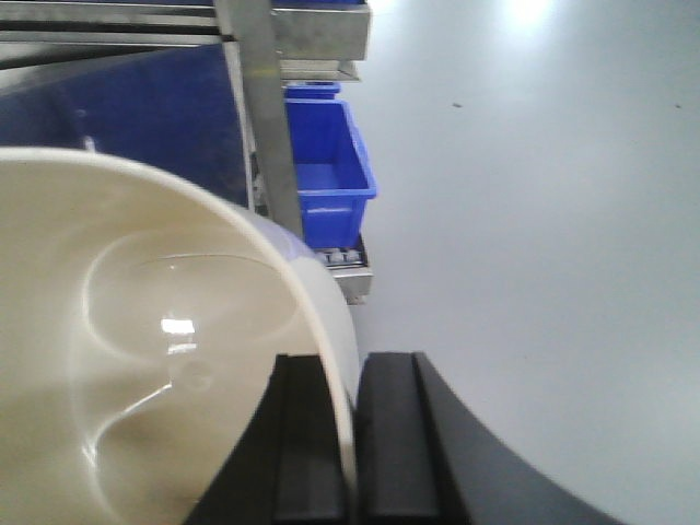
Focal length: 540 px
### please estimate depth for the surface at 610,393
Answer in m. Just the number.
1.196

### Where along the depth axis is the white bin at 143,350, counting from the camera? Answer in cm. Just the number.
18.6

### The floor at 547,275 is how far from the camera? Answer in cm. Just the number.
144.0

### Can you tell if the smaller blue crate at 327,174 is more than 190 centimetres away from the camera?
No

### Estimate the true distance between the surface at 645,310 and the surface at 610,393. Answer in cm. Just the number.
27.3

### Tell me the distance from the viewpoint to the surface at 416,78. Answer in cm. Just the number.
227.0

